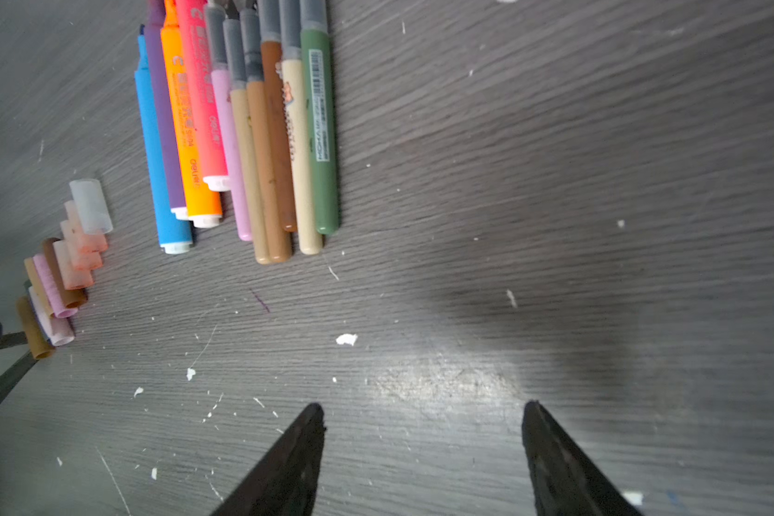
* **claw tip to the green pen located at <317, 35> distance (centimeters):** 14.2
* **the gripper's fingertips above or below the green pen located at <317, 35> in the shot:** below
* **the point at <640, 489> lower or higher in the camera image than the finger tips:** lower
